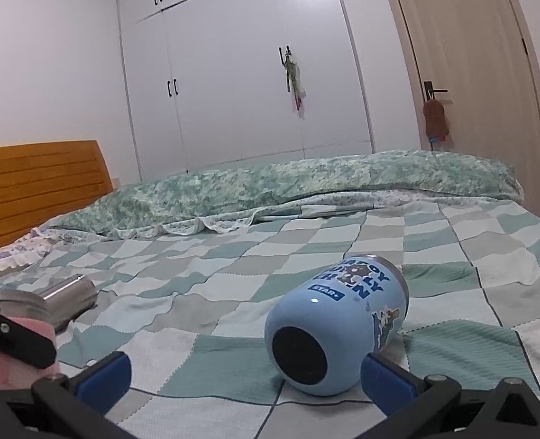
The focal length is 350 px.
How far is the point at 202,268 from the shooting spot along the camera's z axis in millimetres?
624

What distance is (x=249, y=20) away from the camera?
2.157 metres

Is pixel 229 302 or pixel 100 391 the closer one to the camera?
pixel 100 391

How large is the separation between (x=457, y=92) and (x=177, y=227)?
6.003 feet

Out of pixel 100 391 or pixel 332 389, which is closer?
pixel 100 391

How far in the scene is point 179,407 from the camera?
0.231m

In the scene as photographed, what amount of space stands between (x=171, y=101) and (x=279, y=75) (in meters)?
0.826

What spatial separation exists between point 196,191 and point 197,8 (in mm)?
1763

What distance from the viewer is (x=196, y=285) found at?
0.514m

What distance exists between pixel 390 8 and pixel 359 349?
7.622 feet

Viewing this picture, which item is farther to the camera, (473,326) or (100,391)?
(473,326)

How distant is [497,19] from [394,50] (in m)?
0.793

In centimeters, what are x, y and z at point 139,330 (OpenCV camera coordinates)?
(-15.9, 13.1, 39.2)

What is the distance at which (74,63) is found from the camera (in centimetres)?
203.5

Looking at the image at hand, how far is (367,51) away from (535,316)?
2.105m

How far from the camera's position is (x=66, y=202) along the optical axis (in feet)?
5.969

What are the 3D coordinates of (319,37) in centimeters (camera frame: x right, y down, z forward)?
(33.0, -118.1, 205.2)

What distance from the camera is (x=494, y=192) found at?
2.878 ft

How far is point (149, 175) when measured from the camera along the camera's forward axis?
261.8cm

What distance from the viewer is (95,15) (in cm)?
221.3

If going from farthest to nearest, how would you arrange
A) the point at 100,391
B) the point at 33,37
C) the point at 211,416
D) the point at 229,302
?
the point at 33,37, the point at 229,302, the point at 211,416, the point at 100,391

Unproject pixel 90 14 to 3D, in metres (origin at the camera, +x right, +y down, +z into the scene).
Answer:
(-1.334, -1.666, 2.160)

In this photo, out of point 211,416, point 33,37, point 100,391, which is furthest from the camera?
point 33,37
